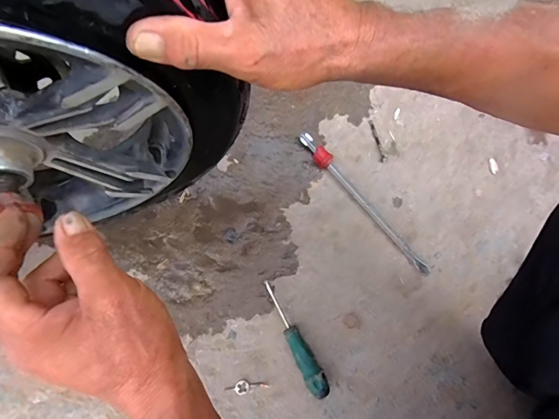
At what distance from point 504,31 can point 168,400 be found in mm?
288

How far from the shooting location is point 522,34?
0.703 feet

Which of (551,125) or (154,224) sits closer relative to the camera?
(551,125)

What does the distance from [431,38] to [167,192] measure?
29.3 cm

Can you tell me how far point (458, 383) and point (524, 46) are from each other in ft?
1.509

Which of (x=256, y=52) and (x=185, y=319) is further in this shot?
(x=185, y=319)

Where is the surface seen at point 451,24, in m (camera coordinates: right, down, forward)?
(0.099, -0.106, 0.213)

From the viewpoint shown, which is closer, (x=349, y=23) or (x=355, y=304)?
(x=349, y=23)

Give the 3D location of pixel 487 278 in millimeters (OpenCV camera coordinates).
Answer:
(301, 100, 539)

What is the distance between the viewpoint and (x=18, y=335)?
0.639 ft

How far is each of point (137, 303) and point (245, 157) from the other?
376 mm

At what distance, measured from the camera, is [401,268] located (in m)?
0.539

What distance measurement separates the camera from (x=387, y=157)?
0.573 metres

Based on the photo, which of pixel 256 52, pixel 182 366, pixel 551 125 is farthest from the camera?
pixel 551 125

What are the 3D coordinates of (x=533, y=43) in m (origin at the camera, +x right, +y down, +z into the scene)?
(0.147, -0.096, 0.215)

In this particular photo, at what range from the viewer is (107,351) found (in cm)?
20.2

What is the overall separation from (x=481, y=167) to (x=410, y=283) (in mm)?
218

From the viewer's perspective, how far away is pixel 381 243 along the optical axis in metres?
0.546

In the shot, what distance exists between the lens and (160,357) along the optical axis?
0.705 ft

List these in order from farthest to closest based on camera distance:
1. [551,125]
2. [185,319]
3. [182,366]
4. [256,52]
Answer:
[185,319], [551,125], [182,366], [256,52]

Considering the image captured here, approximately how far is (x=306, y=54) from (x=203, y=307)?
0.409 m

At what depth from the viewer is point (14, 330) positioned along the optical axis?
0.195 m

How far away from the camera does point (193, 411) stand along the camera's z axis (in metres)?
0.219
